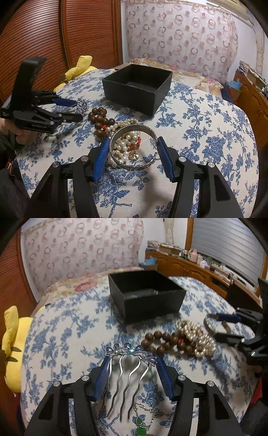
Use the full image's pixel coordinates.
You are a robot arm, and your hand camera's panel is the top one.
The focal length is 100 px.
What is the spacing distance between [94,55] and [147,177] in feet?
3.850

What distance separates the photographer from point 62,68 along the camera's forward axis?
70.0 cm

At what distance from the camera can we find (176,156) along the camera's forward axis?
79mm

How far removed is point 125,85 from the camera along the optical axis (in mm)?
189

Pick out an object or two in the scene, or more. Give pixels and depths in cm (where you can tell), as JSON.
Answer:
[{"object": "open black box", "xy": [131, 99], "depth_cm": 20.4}, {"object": "blue-flowered cloth", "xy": [209, 134], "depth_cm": 16.3}, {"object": "silver bangle", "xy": [134, 168]}]

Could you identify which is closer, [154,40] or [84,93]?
[84,93]

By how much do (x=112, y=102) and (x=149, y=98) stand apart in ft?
0.331

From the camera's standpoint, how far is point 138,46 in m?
1.885

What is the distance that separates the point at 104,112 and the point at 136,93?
0.073 metres

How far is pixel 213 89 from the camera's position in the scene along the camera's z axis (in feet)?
2.782

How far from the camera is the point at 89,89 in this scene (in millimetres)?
302

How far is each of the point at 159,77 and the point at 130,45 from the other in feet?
7.155

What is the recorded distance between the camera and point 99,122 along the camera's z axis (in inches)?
6.91

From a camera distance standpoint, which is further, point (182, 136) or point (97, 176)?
point (182, 136)

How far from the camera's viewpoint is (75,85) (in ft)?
1.103

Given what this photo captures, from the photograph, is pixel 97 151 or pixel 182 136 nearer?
pixel 97 151

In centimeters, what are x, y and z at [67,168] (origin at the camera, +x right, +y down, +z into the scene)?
(-5.4, 4.6, 6.3)

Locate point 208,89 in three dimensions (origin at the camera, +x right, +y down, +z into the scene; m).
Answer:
(0.790, -0.247, 0.849)
